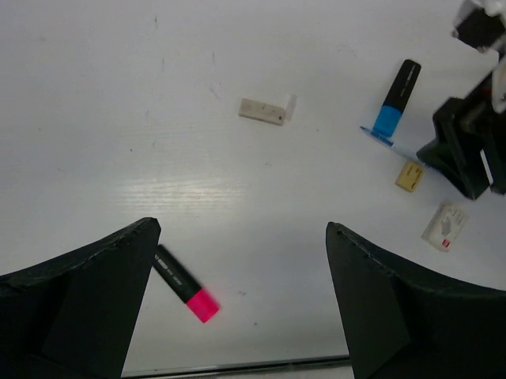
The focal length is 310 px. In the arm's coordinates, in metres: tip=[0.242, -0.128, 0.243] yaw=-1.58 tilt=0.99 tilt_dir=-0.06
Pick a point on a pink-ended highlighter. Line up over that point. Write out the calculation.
Pink-ended highlighter: at (183, 283)
Where the gripper would land: (235, 226)
Offset right in the picture ≈ -0.059 m
Offset up in the picture ≈ -0.067 m
Picture right, in the arm's axes = (cos(yaw), sin(yaw)) = (cos(-1.58), sin(-1.58)) = (-0.009, -1.000)
Picture up, in the arm's axes = (-sin(yaw), cos(yaw)) = (1.000, -0.009)
Move = offset right · picture right + offset up · picture up = -0.059 · (-0.009, -1.000) + (-0.067) · (1.000, -0.009) = (-0.066, 0.060) m
Goal = tip + move = (0.242, -0.128) + (-0.066, 0.060) = (0.176, -0.068) m
Length of the move = √((-0.066)² + 0.060²) = 0.089 m
Lined up before moving (within 0.02 m)? 0.089 ≥ 0.02, so no
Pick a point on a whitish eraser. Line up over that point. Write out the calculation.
Whitish eraser: at (264, 110)
Where the gripper would land: (235, 226)
Offset right in the picture ≈ 0.034 m
Offset up in the picture ≈ 0.140 m
Picture right, in the arm's axes = (cos(yaw), sin(yaw)) = (cos(-1.58), sin(-1.58)) = (-0.009, -1.000)
Picture up, in the arm's axes = (-sin(yaw), cos(yaw)) = (1.000, -0.009)
Move = offset right · picture right + offset up · picture up = 0.034 · (-0.009, -1.000) + 0.140 · (1.000, -0.009) = (0.140, -0.035) m
Goal = tip + move = (0.242, -0.128) + (0.140, -0.035) = (0.382, -0.163) m
Length of the move = √(0.140² + (-0.035)²) = 0.144 m
Lined up before moving (within 0.02 m)? 0.144 ≥ 0.02, so no
